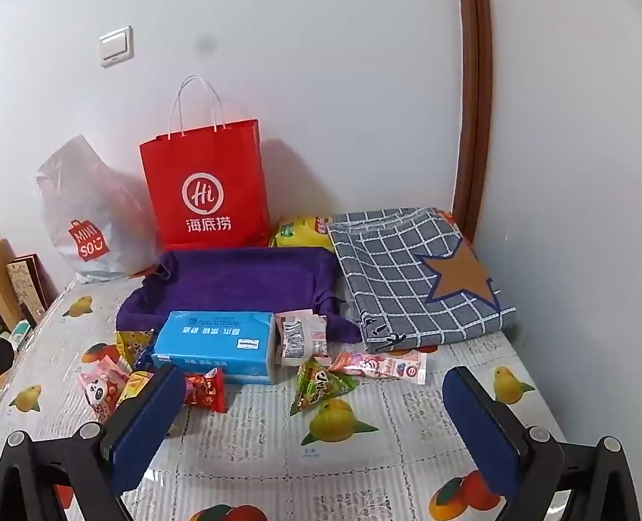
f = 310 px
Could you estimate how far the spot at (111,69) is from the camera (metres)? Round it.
0.47

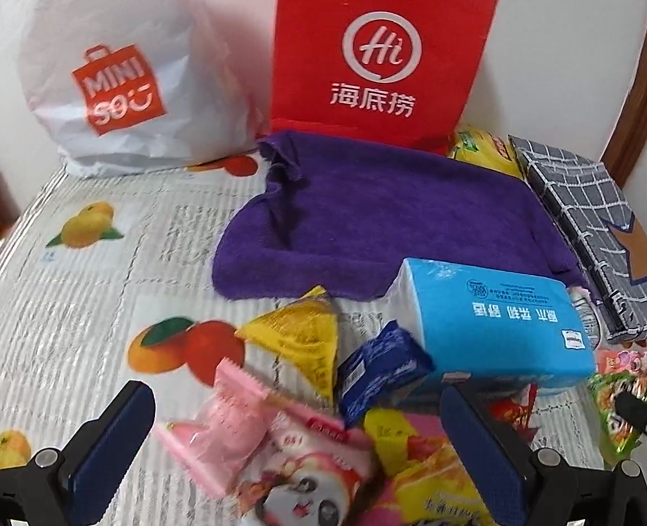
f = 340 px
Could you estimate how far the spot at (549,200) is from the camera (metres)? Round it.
0.37

